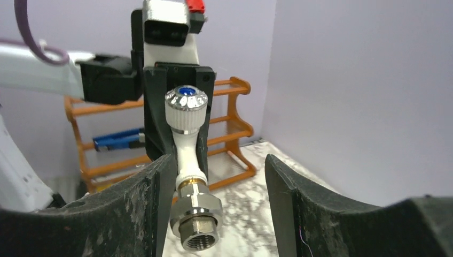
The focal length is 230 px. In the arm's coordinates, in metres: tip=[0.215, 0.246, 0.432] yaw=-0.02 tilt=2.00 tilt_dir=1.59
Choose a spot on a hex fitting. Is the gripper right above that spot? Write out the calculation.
Hex fitting: pixel (197, 210)
Where the gripper would land: (216, 207)
Gap right in the image ≈ -0.013 m
Gap up in the image ≈ -0.007 m
Image right, in the arm's axes = (cos(yaw), sin(yaw)) = (cos(-0.02), sin(-0.02)) = (1.000, -0.020)
Image up, in the arm's axes = (-sin(yaw), cos(yaw)) = (0.020, 1.000)
Move = gap right × image right + gap up × image up = -0.013 × (1.000, -0.020) + (-0.007) × (0.020, 1.000) = (-0.013, -0.007) m
New position = tip + move = (0.215, 0.246) + (-0.013, -0.007) = (0.202, 0.239) m
Distance to move = √((-0.013)² + (-0.007)²) = 0.015 m
Lined up (within 0.02 m)? 0.015 < 0.02, so yes
